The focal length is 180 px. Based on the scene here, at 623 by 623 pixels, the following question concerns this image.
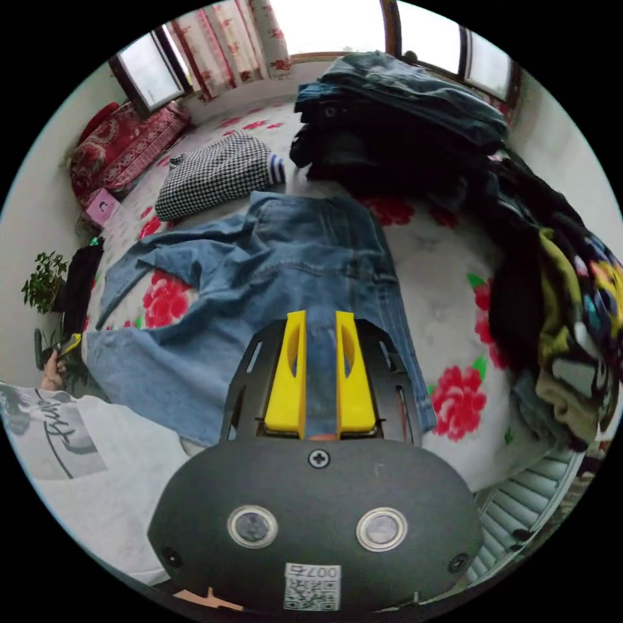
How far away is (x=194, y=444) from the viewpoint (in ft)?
0.880

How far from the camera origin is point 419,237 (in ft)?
1.090

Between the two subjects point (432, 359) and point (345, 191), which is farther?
point (345, 191)

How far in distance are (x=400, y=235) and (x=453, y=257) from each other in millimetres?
129

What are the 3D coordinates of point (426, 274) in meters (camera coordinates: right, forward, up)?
(0.228, 0.308, 0.085)

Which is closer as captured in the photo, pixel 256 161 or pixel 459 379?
pixel 459 379

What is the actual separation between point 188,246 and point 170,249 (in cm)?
6.9

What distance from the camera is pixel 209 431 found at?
260mm

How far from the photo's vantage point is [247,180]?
0.378 metres

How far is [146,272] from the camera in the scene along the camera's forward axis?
1.362 feet

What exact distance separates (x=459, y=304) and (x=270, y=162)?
54.7 cm

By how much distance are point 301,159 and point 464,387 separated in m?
0.612

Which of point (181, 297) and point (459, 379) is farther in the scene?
point (181, 297)

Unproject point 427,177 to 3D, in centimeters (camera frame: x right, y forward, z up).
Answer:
(24.7, 26.4, 29.4)

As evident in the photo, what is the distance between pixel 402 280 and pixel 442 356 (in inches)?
6.15

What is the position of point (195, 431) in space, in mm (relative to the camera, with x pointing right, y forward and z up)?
(-213, 265, -212)

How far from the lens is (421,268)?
313mm

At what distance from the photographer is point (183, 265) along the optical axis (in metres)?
0.370

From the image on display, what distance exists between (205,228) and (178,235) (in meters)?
0.088

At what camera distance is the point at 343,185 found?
39.3 cm

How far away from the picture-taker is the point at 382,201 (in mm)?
369
